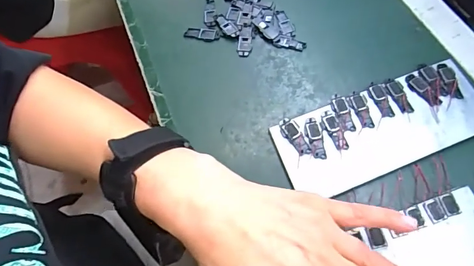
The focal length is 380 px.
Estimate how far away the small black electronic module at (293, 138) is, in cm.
35.1
